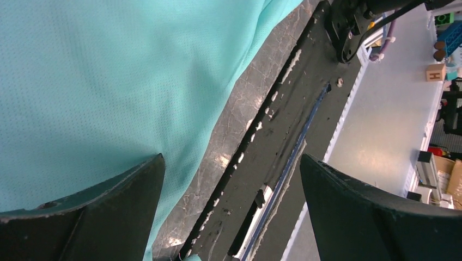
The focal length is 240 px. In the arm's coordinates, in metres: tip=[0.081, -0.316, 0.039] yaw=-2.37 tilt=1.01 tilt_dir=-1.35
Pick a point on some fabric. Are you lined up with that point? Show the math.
Fabric: at (122, 68)
Going straight down, the gripper lands at: (204, 154)
Offset right in the image ≈ -0.056 m
Offset up in the image ≈ 0.056 m
Image right, in the arm's axes = (cos(yaw), sin(yaw)) = (cos(-2.37), sin(-2.37)) = (-0.717, -0.697)
Image up, in the arm's axes = (-sin(yaw), cos(yaw)) = (0.697, -0.717)
Move = offset right × image right + offset up × image up = -0.056 × (-0.717, -0.697) + 0.056 × (0.697, -0.717) = (0.079, -0.001) m
Target = tip + move = (0.081, -0.316) + (0.079, -0.001) = (0.160, -0.317) m
Distance to move = √(0.079² + (-0.001)²) = 0.079 m
Lined up (within 0.02 m)? 0.079 ≥ 0.02, so no
